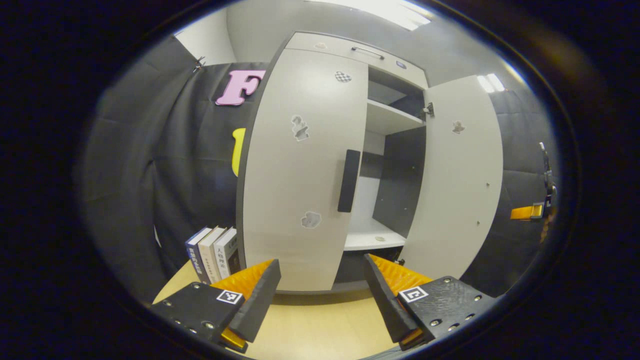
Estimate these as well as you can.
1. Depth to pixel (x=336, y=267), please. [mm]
around 395 millimeters
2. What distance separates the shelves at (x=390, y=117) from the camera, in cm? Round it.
around 45 centimeters
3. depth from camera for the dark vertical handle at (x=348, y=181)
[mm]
around 328 millimeters
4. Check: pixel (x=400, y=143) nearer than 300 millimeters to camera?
no
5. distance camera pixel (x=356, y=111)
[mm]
around 350 millimeters
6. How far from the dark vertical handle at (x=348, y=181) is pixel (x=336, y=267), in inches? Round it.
around 11 inches
